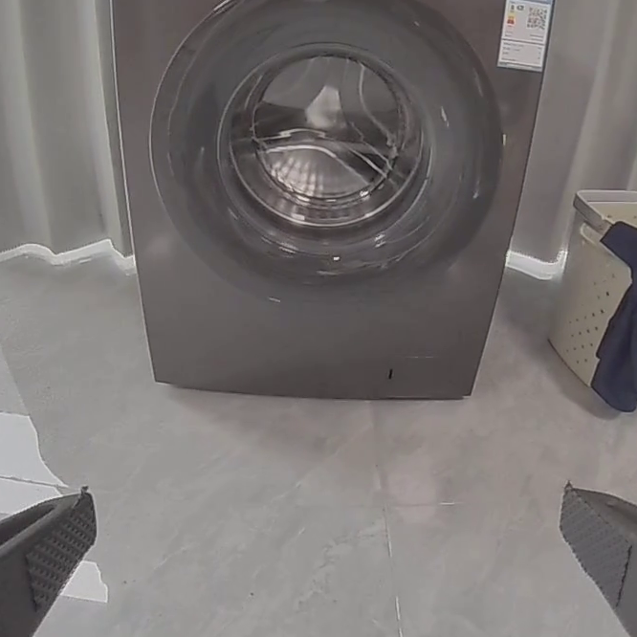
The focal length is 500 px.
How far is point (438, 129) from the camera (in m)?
0.676
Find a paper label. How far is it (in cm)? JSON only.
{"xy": [525, 8], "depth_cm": 58.9}
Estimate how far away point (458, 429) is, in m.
0.845
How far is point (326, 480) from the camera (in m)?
0.744
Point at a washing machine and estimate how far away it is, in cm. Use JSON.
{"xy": [328, 38], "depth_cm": 62.2}
